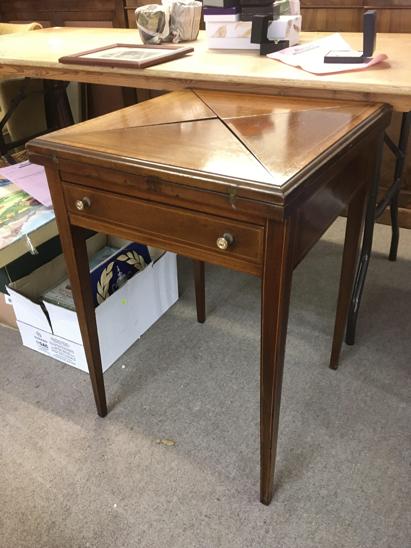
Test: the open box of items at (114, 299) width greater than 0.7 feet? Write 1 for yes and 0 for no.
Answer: 1
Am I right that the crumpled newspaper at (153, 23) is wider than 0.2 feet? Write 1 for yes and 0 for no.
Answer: 1
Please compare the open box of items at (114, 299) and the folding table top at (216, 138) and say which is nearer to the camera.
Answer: The folding table top
